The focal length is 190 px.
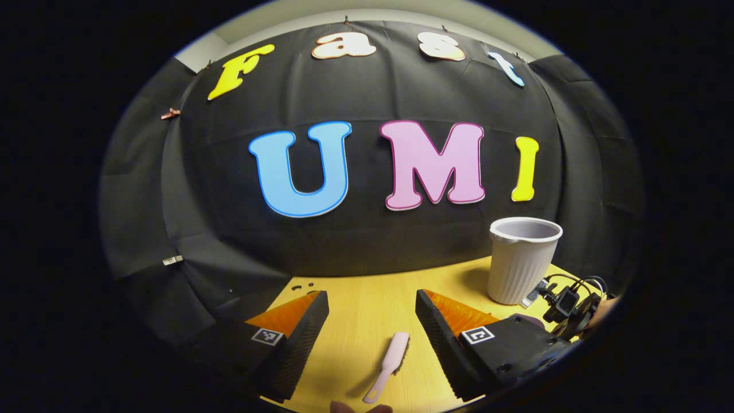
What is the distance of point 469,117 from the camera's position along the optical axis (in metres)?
0.422

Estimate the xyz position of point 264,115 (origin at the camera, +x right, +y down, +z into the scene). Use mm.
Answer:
(-305, -319, 418)

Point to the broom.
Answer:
(388, 365)

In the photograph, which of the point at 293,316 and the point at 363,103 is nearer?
the point at 293,316

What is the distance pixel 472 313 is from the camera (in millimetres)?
80

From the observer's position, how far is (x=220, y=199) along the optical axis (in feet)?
1.569

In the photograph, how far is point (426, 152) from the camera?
447 millimetres

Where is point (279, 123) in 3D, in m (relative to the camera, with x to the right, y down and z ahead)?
(-0.247, -0.279, 0.425)

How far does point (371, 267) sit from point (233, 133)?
2.268 ft

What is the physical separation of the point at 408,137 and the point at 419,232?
31.5cm

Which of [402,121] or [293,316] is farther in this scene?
[402,121]

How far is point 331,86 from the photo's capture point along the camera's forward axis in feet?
1.334

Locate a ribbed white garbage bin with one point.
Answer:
[521,258]

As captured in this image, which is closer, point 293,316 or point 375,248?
point 293,316

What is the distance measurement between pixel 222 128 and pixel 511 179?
996 mm

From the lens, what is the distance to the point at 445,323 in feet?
0.245

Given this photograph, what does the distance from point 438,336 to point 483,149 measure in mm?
565

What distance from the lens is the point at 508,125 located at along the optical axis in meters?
0.420

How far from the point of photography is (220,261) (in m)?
0.537
